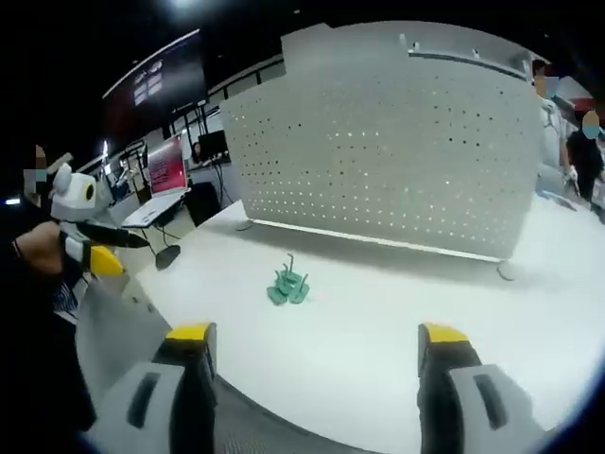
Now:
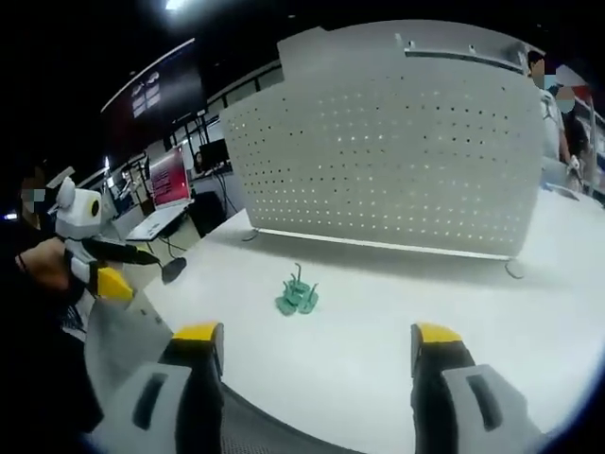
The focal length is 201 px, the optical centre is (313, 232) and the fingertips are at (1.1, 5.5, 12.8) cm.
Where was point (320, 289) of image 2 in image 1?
[310, 279]
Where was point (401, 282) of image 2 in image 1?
[394, 278]
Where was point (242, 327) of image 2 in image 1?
[234, 316]
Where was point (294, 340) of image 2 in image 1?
[284, 329]
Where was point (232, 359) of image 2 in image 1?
[223, 347]
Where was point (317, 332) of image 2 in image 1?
[307, 322]
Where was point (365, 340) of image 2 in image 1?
[355, 332]
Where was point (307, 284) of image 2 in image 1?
[299, 274]
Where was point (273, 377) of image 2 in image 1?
[264, 366]
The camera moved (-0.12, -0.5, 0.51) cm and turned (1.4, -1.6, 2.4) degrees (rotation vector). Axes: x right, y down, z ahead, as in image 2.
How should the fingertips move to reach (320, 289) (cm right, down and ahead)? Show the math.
In image 1: (310, 279)
Lens distortion: small
Corrected for the turn = (310, 279) rotated by (-1.4, 1.6, -2.4) degrees = (318, 284)
Parallax in y = 284 - 289 = -5 px, too small to triangulate
Depth ≈ 35.4 cm
Right of the camera ≈ 1.1 cm
Down from the camera ≈ 10.3 cm
Offset = (right, down, depth) - fingertips = (1.1, 10.3, 35.4) - (1.1, 5.5, 12.8) = (0.0, 4.8, 22.6) cm
Between the fingers? no
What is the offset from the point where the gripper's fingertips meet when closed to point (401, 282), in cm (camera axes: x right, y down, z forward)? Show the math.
In image 1: (394, 278)
Lens distortion: small
Corrected for the turn = (394, 278) rotated by (-1.4, 1.6, -2.4) degrees = (403, 280)
Parallax in x = 403 - 401 = 2 px, too small to triangulate
Depth ≈ 32.4 cm
Right of the camera ≈ 15.5 cm
Down from the camera ≈ 8.8 cm
Offset = (right, down, depth) - fingertips = (15.5, 8.8, 32.4) - (1.1, 5.5, 12.8) = (14.4, 3.3, 19.6) cm
Between the fingers? no
